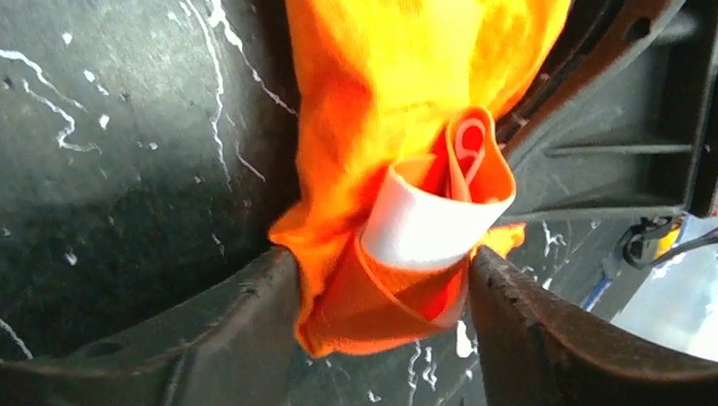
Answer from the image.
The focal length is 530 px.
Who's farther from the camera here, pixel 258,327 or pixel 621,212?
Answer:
pixel 621,212
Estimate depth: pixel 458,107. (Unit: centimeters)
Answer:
13.6
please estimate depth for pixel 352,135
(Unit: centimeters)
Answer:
12.4
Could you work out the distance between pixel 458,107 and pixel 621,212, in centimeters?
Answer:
8.0
